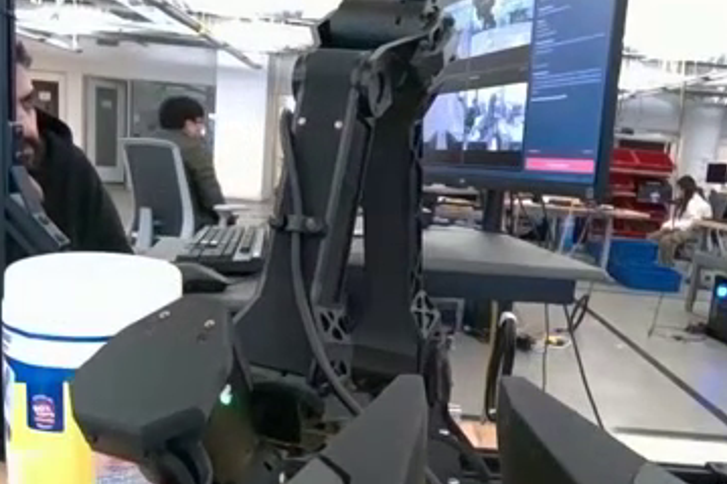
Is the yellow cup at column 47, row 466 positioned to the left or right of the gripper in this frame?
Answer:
left
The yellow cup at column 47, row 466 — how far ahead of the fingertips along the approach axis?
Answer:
~23.4 centimeters
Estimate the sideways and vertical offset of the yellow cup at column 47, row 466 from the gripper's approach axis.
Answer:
22.2 centimeters to the left; 18.2 centimeters down
